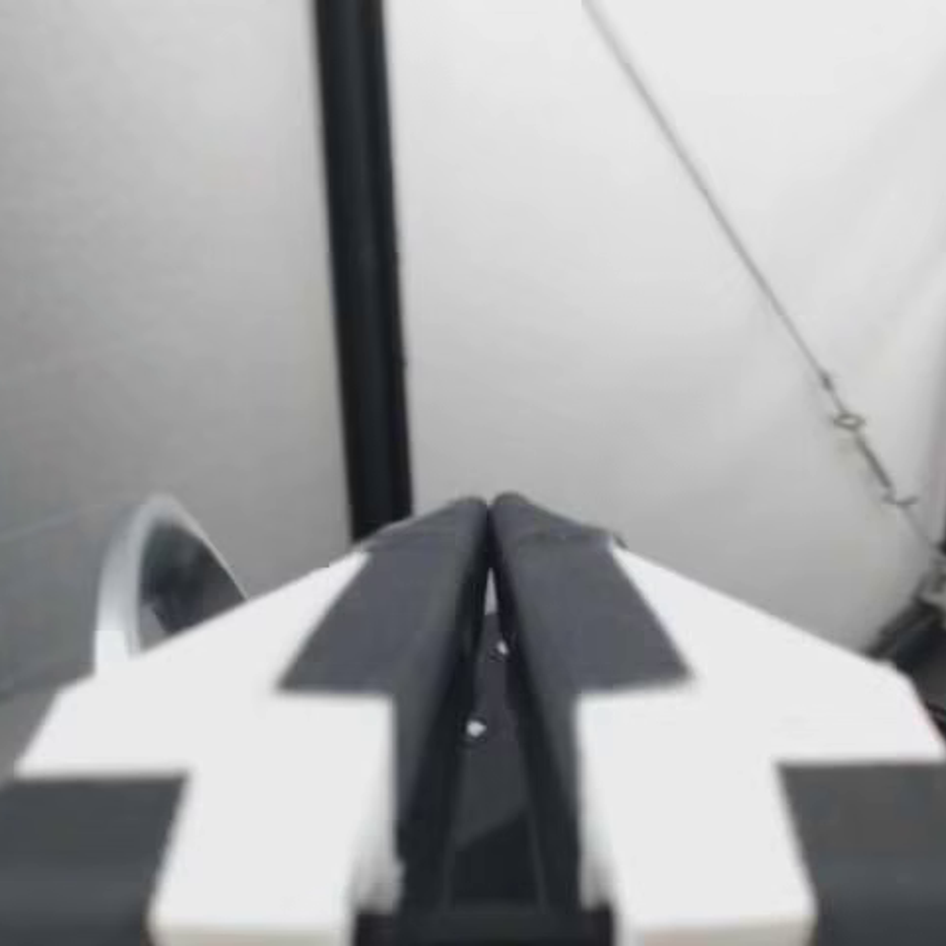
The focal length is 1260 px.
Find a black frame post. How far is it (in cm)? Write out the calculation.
Pixel: (357, 162)
Opposite edges: (333, 269), (394, 265)
Span in the image = sqrt((394 - 333)**2 + (269 - 265)**2) = 61 px
True span ~ 2.2 cm
Distance from the camera = focal length * true span / span in the image = 1260 * 2.2 / 61 = 45.4 cm
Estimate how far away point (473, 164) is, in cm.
46.9
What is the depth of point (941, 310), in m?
0.75
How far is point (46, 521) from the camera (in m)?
0.39
